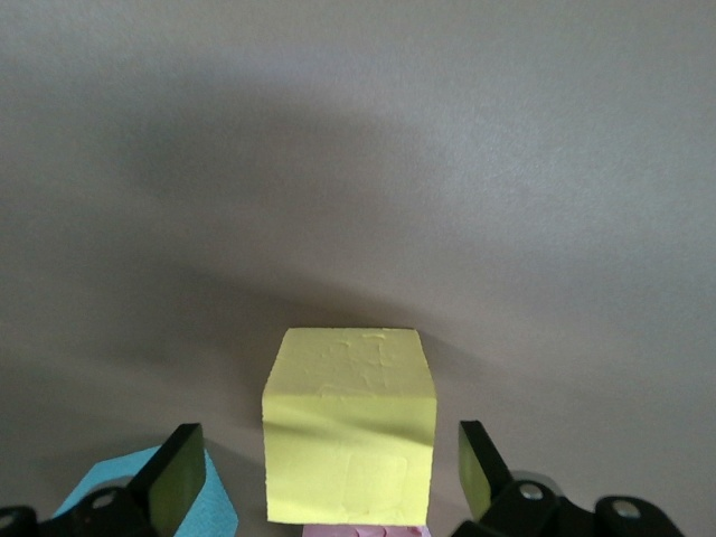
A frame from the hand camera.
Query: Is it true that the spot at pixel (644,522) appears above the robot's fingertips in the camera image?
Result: No
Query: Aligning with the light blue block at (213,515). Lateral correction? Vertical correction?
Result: Left 6.3 cm; down 6.9 cm
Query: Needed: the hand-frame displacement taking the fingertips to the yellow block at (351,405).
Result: Right 0.8 cm; up 1.4 cm; back 1.2 cm
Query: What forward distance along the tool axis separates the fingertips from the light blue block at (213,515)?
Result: 4.5 cm
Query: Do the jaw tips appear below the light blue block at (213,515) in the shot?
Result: No
